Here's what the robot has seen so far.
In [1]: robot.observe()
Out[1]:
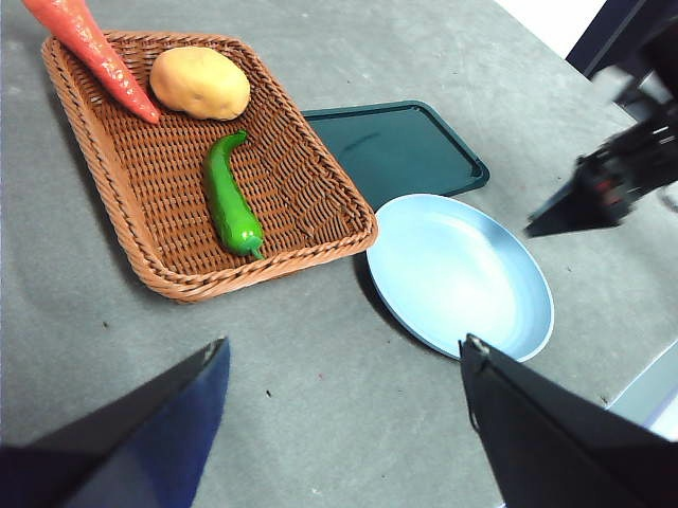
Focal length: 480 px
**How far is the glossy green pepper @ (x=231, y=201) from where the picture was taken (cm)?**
39.1

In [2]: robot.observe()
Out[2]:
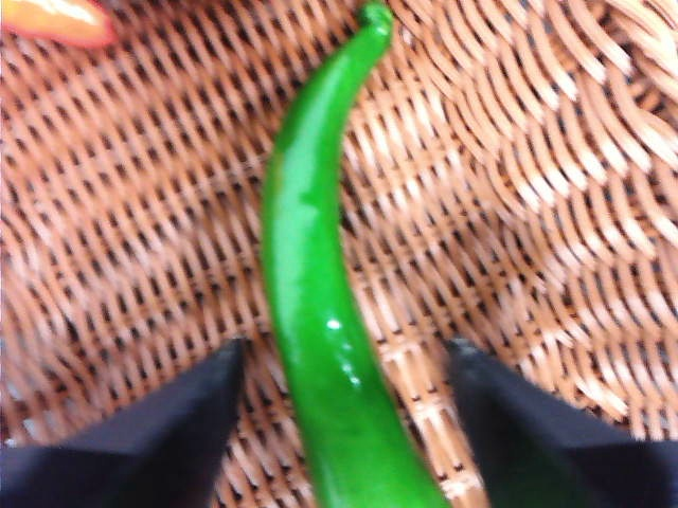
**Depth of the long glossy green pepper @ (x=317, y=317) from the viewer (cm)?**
12.1

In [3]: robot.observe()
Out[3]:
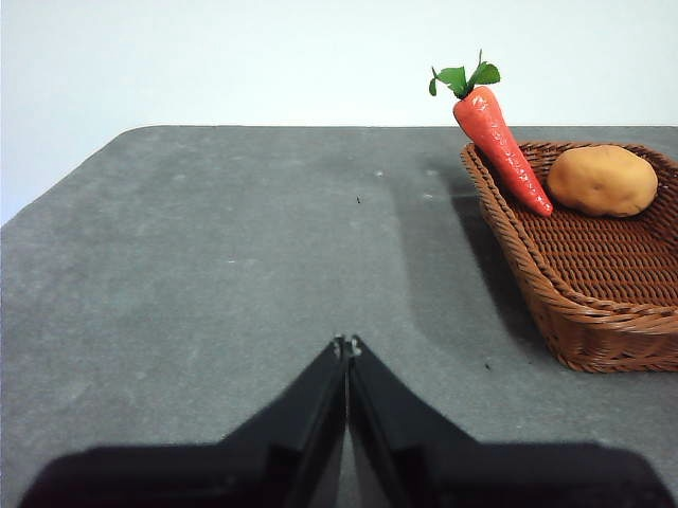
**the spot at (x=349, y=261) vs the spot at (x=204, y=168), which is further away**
spot at (x=204, y=168)

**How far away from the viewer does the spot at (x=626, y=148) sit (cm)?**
47.7

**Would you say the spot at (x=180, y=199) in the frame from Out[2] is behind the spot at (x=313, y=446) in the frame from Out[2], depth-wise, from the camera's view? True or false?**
True

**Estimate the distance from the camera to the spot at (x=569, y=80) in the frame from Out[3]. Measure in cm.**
71.9

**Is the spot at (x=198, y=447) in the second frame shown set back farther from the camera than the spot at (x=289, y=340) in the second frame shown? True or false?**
False

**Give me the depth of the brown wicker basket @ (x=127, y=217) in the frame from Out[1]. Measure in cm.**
32.4

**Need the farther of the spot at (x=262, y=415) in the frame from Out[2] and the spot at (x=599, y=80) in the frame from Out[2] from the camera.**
spot at (x=262, y=415) in the frame from Out[2]

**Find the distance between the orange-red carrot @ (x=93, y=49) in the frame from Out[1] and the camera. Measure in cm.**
40.3

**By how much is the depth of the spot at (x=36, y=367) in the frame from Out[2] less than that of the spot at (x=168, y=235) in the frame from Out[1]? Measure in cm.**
24.0

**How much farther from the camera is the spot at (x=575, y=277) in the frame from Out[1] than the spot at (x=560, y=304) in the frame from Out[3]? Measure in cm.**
30.5

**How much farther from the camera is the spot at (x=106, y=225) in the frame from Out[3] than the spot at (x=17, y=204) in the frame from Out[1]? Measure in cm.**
8.0

